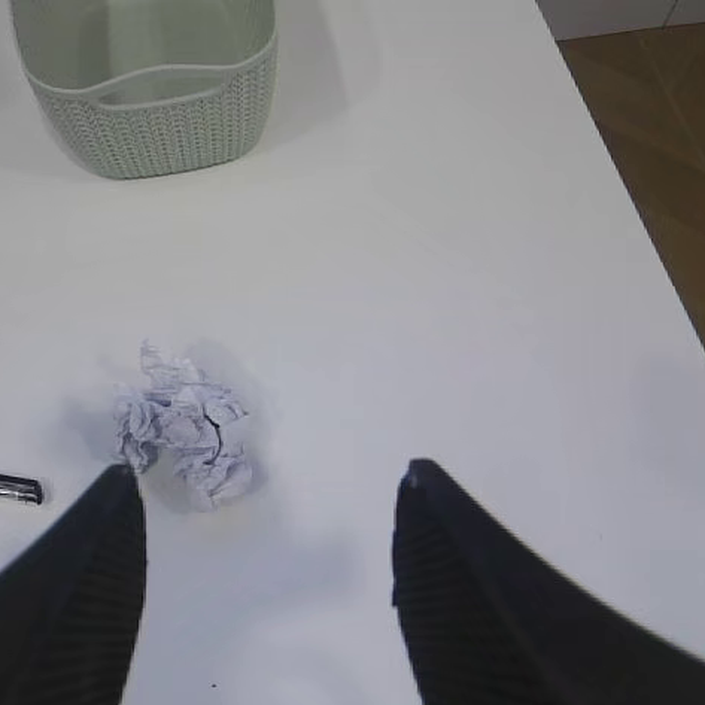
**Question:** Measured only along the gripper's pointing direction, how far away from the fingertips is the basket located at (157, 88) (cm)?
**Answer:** ~33 cm

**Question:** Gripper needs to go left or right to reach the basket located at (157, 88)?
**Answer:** Left

